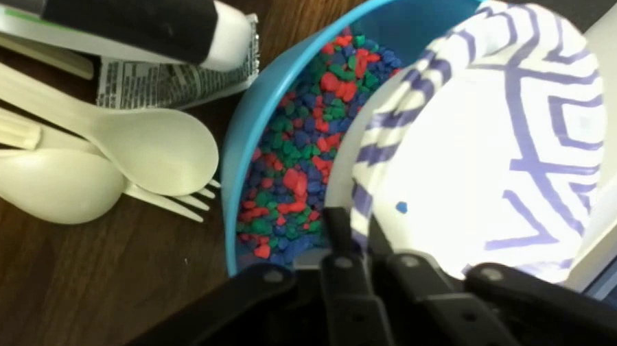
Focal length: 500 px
Does point (158, 205) lie farther from the camera than the brush at pixel (92, 7)? Write 1 for yes and 0 for no. 1
What's the distance from my viewpoint to point (384, 13)? I need it in centimetres. 20.7 centimetres.
I need to know if point (141, 199) is closer than 38 centimetres to the camera. Write 1 for yes and 0 for no. 1
